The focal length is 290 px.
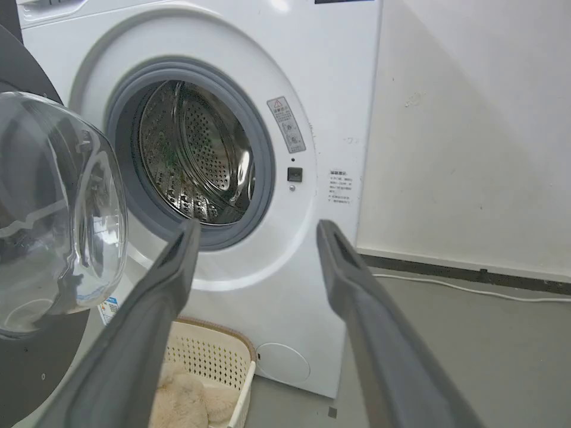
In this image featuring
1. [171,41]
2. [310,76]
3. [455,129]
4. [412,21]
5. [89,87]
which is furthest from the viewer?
[455,129]

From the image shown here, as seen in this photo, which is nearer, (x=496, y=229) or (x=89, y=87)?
(x=89, y=87)

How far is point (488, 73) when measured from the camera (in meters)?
0.756

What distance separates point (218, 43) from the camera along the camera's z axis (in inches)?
15.32

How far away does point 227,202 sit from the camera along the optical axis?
90.8 centimetres

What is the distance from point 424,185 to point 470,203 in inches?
5.26

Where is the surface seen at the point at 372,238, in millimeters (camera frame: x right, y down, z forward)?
(285, 79, 1013)

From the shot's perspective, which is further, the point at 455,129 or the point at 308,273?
the point at 455,129

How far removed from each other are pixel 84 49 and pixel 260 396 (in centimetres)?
73.5

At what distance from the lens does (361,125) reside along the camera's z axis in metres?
0.372

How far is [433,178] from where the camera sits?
34.93 inches

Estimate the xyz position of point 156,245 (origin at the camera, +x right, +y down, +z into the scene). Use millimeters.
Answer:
(-263, 63, 571)

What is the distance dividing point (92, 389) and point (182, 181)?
2.421ft

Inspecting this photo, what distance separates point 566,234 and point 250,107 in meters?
0.959

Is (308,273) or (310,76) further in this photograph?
(308,273)

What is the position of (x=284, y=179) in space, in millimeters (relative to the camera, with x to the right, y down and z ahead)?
(-2, -53, 448)

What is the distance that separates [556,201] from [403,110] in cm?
47.2

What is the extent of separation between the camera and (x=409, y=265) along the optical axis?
39.84 inches

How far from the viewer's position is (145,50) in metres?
0.422

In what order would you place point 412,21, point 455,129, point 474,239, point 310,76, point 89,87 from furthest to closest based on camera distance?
1. point 474,239
2. point 455,129
3. point 412,21
4. point 89,87
5. point 310,76

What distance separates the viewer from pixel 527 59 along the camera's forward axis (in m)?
0.726

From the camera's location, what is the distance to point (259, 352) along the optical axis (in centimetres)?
59.1

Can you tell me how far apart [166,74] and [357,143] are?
30.2 centimetres
